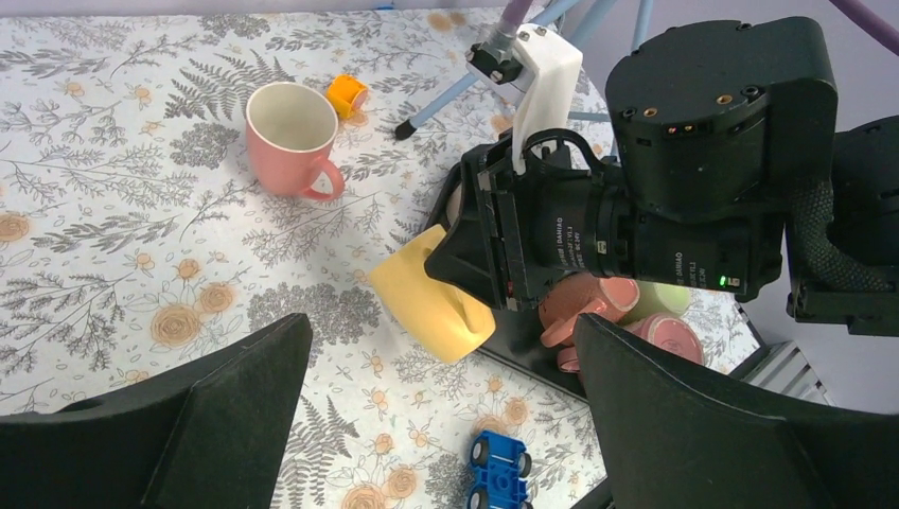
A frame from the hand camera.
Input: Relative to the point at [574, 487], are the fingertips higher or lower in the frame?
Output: Higher.
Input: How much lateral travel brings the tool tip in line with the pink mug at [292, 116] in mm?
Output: Left 159 mm.
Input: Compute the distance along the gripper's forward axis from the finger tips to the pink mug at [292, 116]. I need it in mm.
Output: 323 mm.
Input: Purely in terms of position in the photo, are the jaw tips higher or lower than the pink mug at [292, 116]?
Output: Lower.
